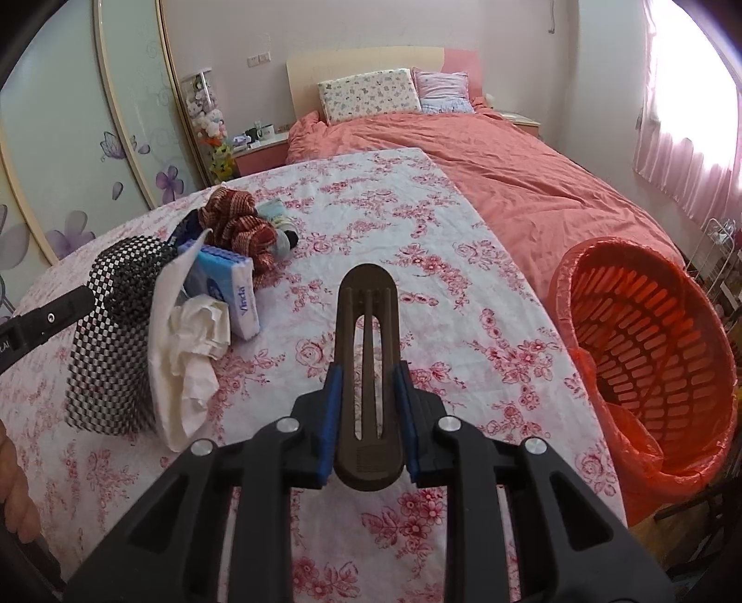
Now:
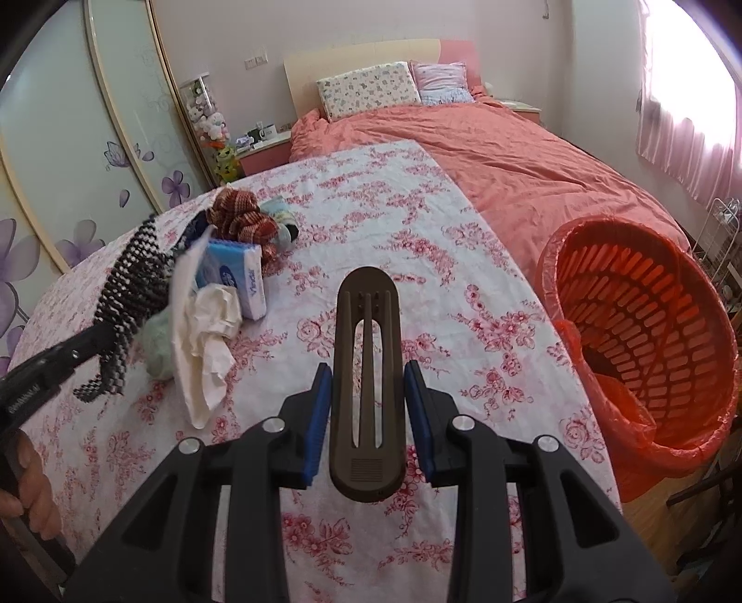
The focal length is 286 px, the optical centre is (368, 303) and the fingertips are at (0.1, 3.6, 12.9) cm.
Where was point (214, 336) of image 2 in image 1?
[198, 356]
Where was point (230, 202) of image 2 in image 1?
[225, 203]
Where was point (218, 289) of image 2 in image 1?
[204, 306]
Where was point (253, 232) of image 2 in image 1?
[249, 238]
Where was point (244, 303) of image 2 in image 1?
[234, 322]
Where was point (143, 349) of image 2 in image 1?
[124, 362]
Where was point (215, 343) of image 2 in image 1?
[199, 364]
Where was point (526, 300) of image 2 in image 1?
[543, 327]
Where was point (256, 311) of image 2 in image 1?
[247, 330]
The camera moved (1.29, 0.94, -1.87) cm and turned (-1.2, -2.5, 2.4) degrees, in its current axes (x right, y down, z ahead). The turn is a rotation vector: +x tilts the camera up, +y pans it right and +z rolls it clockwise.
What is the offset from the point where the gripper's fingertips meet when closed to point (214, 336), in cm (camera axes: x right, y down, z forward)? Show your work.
Match in image 1: (198, 356)
Lens distortion: too large to triangulate
Depth by eye ≈ 16.3 cm
Right of the camera ≈ -9.8 cm
Down from the camera ≈ 2.1 cm
Offset = (right, down, depth) − fingertips = (-9.8, 2.1, 16.3) − (0.1, 3.6, 12.9) = (-9.9, -1.5, 3.4) cm
Between the fingers? no
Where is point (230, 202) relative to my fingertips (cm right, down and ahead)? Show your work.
Match in image 1: (225, 203)
Lens distortion: too large to triangulate
Depth by eye ≈ 20.2 cm
Right of the camera ≈ -11.2 cm
Down from the camera ≈ -8.1 cm
Offset = (right, down, depth) − fingertips = (-11.2, -8.1, 20.2) − (0.1, 3.6, 12.9) = (-11.3, -11.7, 7.3) cm
Between the fingers? no
